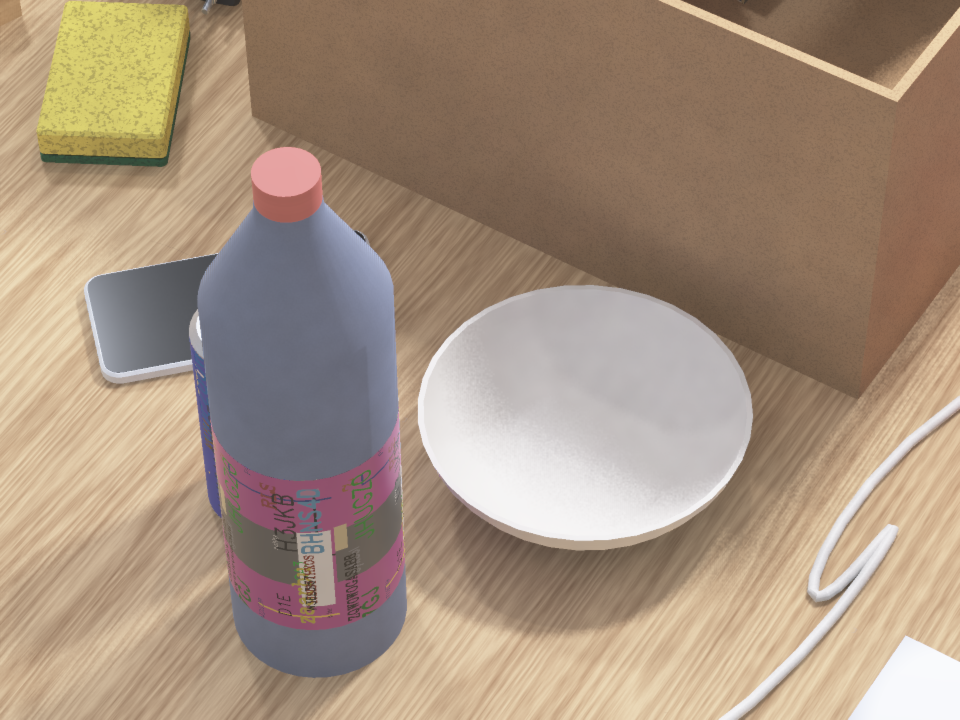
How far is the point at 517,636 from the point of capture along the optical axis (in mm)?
1528

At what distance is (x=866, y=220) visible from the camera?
1531 mm

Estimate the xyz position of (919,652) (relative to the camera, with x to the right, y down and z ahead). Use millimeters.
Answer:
(218, 145, 1514)

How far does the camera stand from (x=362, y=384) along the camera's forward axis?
1363 mm

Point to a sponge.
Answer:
[114, 84]

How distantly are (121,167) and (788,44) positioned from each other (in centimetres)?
40.0

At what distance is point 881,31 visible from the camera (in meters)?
1.814

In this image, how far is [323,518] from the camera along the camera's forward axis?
4.652ft

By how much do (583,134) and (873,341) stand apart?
18.8 centimetres

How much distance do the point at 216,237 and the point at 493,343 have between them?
18.9 centimetres

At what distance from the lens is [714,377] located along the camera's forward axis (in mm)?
1602

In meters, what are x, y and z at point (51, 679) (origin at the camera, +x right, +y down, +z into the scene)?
(-0.212, 0.158, 1.513)

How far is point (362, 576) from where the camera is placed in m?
1.463

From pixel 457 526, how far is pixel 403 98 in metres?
0.256

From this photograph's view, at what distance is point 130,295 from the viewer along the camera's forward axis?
1671 mm

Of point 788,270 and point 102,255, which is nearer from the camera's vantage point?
point 788,270

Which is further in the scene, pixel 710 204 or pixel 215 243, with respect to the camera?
pixel 215 243

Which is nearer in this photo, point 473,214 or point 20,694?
point 20,694
